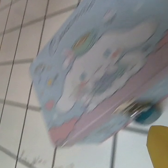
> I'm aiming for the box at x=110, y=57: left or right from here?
right
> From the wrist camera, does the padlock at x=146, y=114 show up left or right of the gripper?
right
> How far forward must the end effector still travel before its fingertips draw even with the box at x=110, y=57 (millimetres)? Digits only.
91
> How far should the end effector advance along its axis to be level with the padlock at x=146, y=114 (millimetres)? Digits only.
80
